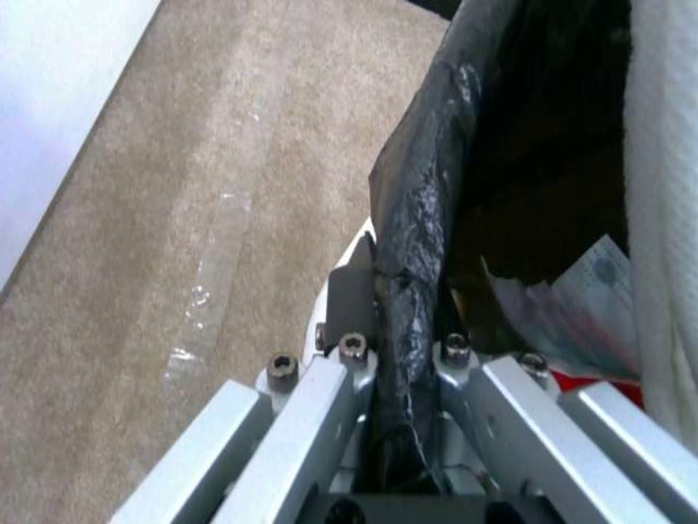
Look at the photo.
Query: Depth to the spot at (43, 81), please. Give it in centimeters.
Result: 39.9 cm.
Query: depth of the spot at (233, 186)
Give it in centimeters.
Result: 54.8 cm.
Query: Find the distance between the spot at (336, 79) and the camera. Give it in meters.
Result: 0.683 m.
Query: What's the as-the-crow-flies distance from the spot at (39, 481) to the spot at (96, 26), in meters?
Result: 0.417 m.
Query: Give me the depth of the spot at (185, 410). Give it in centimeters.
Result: 42.6 cm.
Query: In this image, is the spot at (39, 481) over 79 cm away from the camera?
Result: No.
